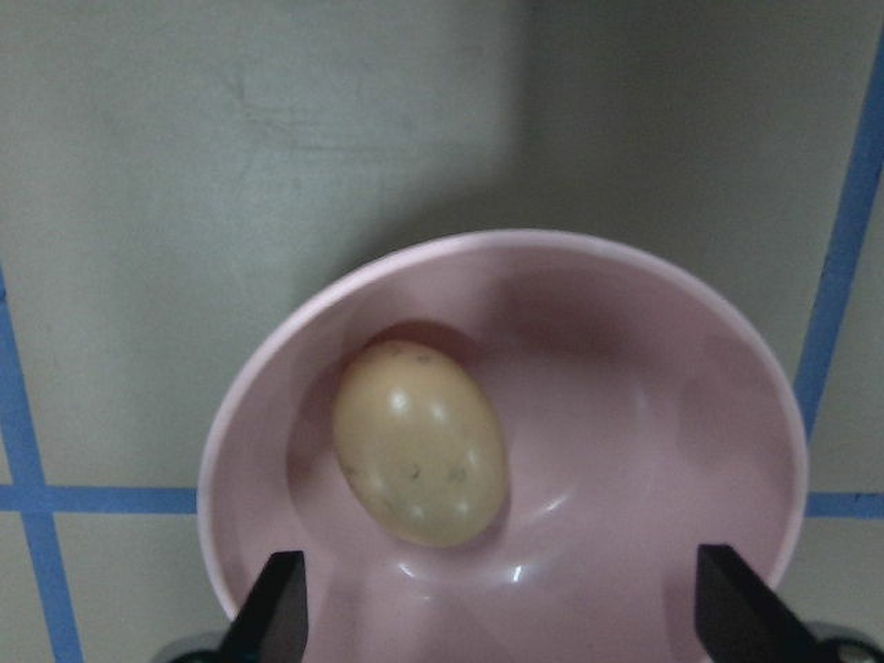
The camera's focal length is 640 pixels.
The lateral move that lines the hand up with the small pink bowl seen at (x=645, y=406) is 4.3 cm right.
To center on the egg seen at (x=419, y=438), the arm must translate left.
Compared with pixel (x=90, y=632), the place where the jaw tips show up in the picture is higher.
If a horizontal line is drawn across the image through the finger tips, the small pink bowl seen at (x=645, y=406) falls above it.
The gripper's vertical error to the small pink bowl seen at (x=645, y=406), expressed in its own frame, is 3.6 cm up.
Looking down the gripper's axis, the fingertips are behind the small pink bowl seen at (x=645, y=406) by 1.9 cm.
